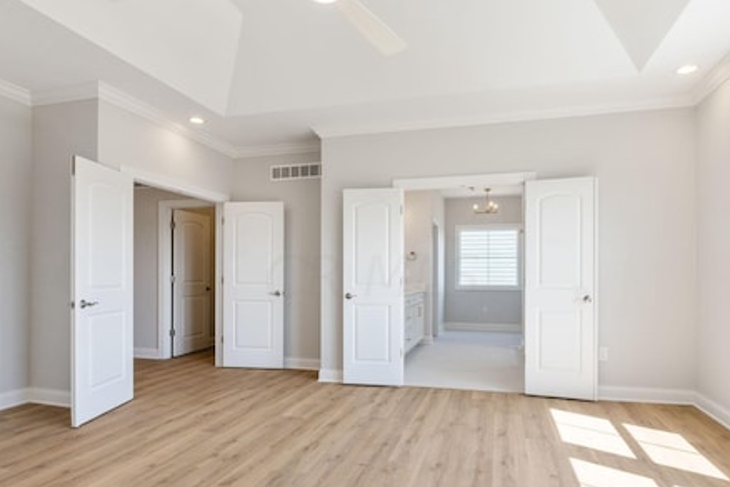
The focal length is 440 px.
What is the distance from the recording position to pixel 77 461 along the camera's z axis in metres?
2.75

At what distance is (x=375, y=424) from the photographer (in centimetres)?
343

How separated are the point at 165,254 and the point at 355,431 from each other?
437cm

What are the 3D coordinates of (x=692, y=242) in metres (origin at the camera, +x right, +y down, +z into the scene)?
(3.04, 0.00, 4.00)

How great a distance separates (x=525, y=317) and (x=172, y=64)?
13.3 ft

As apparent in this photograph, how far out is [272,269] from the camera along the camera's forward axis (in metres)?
5.54

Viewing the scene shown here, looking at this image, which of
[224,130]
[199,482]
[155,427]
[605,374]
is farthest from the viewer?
[224,130]

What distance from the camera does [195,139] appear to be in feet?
17.3

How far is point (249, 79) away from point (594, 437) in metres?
4.36

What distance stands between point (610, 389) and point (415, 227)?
423cm

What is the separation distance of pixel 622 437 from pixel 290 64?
420 centimetres

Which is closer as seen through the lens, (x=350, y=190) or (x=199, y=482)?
(x=199, y=482)

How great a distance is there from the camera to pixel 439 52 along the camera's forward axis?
388 cm

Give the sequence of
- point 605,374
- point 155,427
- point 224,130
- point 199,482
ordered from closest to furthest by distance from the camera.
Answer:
point 199,482
point 155,427
point 605,374
point 224,130

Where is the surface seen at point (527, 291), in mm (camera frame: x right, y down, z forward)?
(1645, 491, 4348)

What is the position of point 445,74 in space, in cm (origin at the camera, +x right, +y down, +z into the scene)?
(72, -148, 397)

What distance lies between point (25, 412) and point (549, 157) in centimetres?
539

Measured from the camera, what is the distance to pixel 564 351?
4.16 m

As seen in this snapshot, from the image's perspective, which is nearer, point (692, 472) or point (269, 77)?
point (692, 472)

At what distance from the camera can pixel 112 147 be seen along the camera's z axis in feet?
13.5

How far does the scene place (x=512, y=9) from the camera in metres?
3.56

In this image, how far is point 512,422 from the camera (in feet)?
11.3

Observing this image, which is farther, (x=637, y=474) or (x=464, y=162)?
(x=464, y=162)
